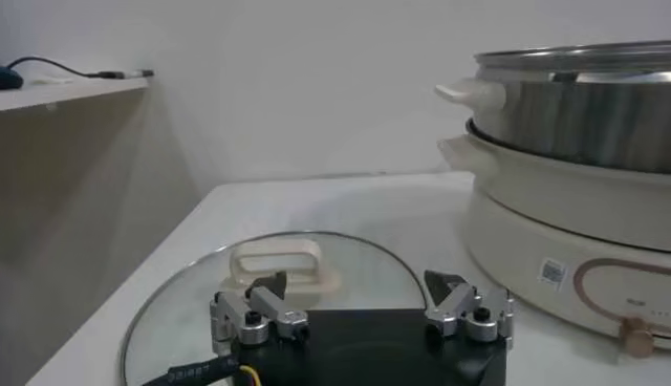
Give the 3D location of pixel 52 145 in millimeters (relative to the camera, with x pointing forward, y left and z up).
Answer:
(658, 552, 98)

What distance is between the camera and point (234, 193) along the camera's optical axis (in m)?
0.63

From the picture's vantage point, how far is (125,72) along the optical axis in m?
0.61

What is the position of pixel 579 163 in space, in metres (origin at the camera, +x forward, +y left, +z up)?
(0.244, -0.172, 0.024)

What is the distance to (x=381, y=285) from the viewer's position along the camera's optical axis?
36.3 cm

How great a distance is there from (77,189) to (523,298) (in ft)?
2.63

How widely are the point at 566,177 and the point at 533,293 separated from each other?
0.11 m

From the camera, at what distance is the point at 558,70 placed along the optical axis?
23.9 centimetres

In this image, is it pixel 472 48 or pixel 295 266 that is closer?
pixel 295 266

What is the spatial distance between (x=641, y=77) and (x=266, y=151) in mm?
556

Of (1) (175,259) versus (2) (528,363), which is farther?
(1) (175,259)

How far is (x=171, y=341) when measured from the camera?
308 millimetres

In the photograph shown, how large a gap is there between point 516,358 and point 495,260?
0.10 metres

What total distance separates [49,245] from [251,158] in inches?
19.56

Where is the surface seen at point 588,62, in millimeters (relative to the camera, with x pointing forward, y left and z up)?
(222, -163, 87)

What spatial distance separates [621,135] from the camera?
22.2 cm

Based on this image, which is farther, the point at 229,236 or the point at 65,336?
the point at 65,336

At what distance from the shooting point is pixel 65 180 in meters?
0.68

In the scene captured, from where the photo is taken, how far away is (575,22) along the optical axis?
0.56m

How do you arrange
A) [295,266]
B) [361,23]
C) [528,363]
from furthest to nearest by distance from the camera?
[361,23], [295,266], [528,363]

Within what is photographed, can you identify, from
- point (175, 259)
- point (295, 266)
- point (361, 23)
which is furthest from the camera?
point (361, 23)

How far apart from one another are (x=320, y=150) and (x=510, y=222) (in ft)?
1.34

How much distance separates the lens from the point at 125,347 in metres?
0.30
